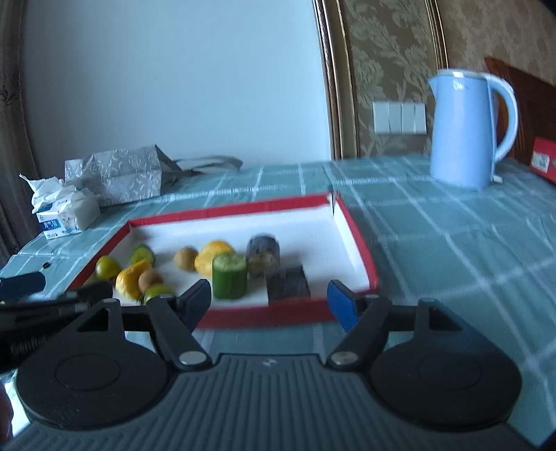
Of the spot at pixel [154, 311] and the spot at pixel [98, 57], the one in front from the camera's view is the spot at pixel [154, 311].
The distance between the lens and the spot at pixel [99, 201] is 52.0 centimetres.
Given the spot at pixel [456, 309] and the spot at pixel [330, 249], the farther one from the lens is the spot at pixel [330, 249].
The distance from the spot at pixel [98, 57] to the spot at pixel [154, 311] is 102.5 centimetres.
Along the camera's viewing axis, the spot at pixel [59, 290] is 27.0 centimetres out.
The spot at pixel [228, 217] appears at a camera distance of 36.3 centimetres.
